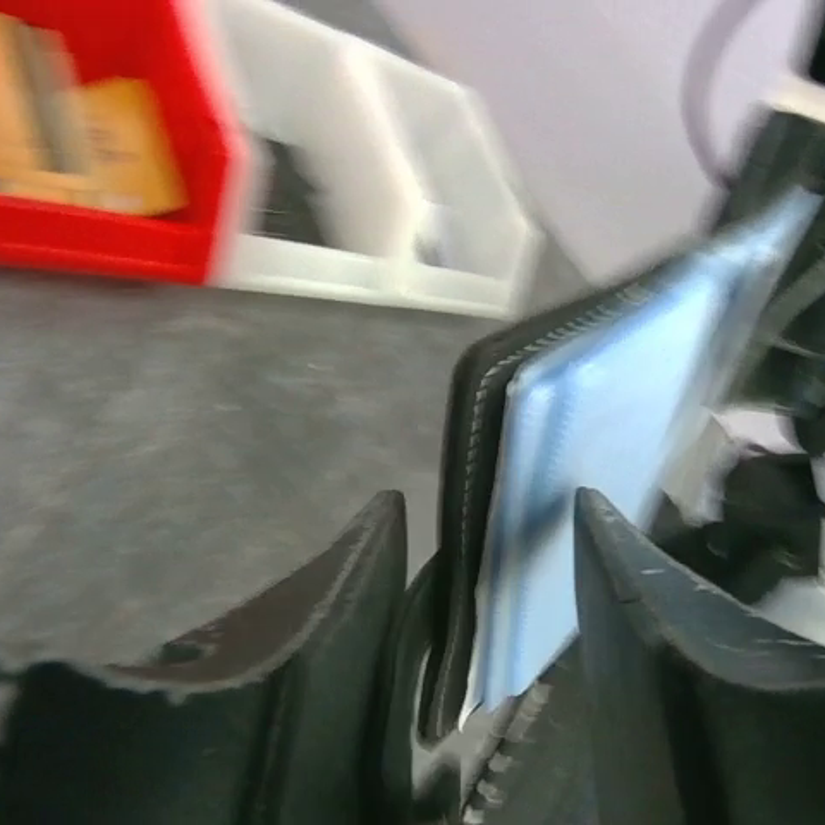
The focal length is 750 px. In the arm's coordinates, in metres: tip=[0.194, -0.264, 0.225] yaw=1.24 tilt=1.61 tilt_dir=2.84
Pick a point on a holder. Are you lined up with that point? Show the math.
Holder: pixel (617, 394)
Spot straight below the gripper: (489, 507)
Gap right in the picture ≈ 0.006 m
Gap up in the picture ≈ 0.011 m
Picture right, in the arm's axes = (cos(yaw), sin(yaw)) = (cos(1.24), sin(1.24)) = (0.325, 0.946)
Picture up, in the arm's axes = (-sin(yaw), cos(yaw)) = (-0.946, 0.325)
Move = gap right × picture right + gap up × picture up = 0.006 × (0.325, 0.946) + 0.011 × (-0.946, 0.325) = (-0.008, 0.009) m
Target = tip + move = (0.194, -0.264) + (-0.008, 0.009) = (0.186, -0.255) m
Distance to move = √((-0.008)² + 0.009²) = 0.012 m
Lined up (within 0.02 m)? 0.012 < 0.02, so yes
